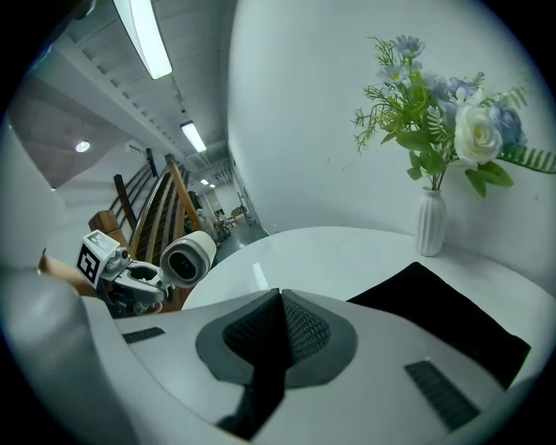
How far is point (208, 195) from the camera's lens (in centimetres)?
362.3

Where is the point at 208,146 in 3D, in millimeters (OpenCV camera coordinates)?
(-1702, -1838, 2641)

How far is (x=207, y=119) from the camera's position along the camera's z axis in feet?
6.185

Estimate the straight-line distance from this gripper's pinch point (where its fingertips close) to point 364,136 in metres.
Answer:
0.229

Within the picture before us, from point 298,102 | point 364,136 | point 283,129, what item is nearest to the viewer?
point 364,136

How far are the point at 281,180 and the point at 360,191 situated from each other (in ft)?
2.011

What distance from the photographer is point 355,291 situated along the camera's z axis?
19.5 cm

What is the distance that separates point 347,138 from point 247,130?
1.164 meters

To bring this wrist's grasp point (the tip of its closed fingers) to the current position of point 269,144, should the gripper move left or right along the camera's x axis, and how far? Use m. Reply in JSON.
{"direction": "left", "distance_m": 0.058}

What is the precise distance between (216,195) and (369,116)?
412.3 cm

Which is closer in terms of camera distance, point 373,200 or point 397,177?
point 397,177

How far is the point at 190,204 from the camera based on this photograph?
240.0 cm

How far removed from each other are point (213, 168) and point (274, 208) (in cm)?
326.7

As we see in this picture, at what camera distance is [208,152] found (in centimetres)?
294.0

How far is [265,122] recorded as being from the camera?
2.320ft

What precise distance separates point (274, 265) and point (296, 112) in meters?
0.567

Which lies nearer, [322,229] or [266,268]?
[266,268]

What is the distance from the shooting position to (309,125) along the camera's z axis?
405 millimetres

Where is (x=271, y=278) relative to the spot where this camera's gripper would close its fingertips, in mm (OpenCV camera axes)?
(-13, 85, 208)

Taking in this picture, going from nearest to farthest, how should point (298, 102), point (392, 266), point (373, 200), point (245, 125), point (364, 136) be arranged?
1. point (364, 136)
2. point (392, 266)
3. point (373, 200)
4. point (298, 102)
5. point (245, 125)

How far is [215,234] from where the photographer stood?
3343mm

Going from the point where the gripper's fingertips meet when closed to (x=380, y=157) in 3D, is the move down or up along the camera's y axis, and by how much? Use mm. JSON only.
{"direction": "up", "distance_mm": 208}

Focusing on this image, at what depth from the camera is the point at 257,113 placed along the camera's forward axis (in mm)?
737

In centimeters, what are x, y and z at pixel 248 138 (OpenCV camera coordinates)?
(-32.1, -86.7, 118.5)

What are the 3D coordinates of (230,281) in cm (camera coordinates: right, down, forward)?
(-14.4, 17.0, 35.7)

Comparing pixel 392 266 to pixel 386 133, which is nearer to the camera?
pixel 386 133

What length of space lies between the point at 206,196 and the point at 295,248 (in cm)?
399.8
